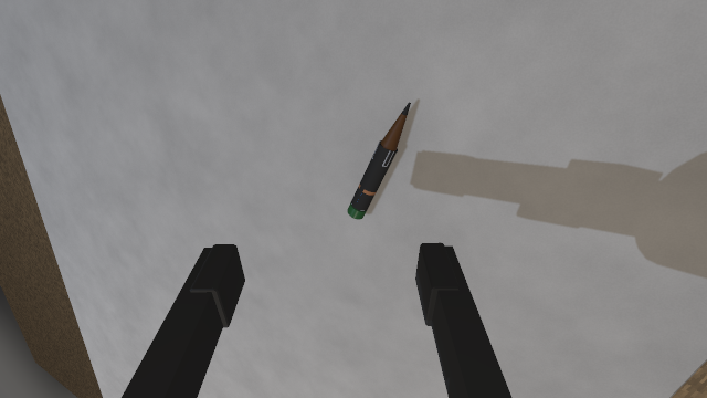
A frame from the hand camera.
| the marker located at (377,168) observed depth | 0.207 meters |
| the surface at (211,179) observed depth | 0.298 meters |
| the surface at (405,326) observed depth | 0.260 meters |
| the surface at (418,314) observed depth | 0.251 meters |
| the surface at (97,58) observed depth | 0.306 meters |
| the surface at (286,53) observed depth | 0.219 meters |
